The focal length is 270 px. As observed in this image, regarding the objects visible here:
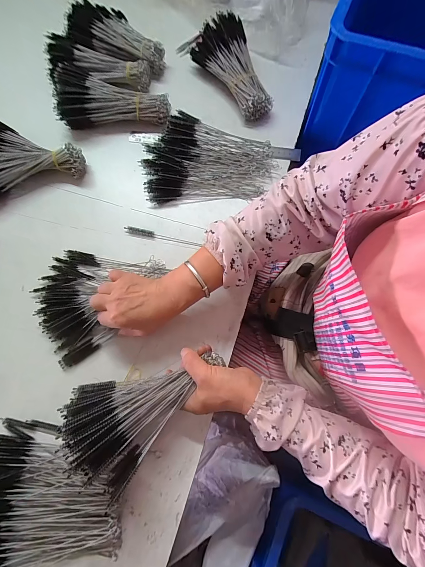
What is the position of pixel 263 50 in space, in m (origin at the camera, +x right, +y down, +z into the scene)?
(0.109, -0.493, 0.562)

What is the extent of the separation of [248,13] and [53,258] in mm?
635

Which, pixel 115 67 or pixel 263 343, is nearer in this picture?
pixel 263 343

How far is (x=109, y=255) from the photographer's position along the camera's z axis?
17.69 inches

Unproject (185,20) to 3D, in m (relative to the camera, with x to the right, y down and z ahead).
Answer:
(-0.064, -0.634, 0.641)

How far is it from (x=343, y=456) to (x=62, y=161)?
598 millimetres

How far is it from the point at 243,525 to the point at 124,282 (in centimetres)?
55.5

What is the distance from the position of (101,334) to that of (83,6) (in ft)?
2.091

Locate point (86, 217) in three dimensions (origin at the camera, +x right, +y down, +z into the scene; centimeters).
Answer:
(-22.6, -11.9, 47.6)

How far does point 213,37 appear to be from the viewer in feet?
1.682

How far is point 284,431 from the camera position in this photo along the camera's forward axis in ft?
0.957

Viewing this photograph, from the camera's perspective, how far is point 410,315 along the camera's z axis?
201mm

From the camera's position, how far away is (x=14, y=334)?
0.421 metres

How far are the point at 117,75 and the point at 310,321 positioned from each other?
601 mm

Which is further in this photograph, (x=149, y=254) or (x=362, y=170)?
(x=149, y=254)

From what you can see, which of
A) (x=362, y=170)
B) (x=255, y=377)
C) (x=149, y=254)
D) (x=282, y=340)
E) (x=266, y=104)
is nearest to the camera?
(x=362, y=170)

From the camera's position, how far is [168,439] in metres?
0.370

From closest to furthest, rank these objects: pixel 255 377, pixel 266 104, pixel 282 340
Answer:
1. pixel 255 377
2. pixel 282 340
3. pixel 266 104

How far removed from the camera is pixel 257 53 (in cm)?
57.2

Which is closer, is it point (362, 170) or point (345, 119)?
point (362, 170)

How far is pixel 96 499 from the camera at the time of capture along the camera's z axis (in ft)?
1.127

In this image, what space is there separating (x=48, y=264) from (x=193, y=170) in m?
0.297

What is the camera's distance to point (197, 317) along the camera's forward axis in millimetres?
423
